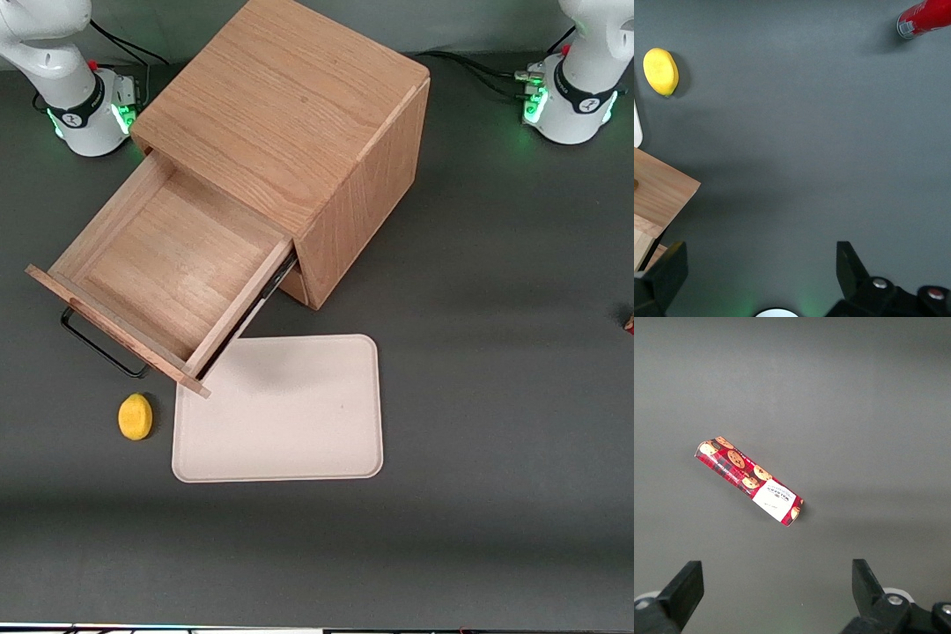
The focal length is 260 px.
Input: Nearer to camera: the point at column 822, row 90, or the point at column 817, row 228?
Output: The point at column 822, row 90 is closer to the camera.
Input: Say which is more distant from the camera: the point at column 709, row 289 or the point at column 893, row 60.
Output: The point at column 709, row 289 is more distant.
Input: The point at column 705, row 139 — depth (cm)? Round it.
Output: 53 cm from the camera.
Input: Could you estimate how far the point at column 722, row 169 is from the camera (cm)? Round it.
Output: Roughly 55 cm from the viewpoint.
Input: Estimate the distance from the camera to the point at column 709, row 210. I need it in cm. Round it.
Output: 57 cm, roughly.
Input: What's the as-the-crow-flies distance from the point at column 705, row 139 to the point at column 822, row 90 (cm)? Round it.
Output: Around 26 cm.
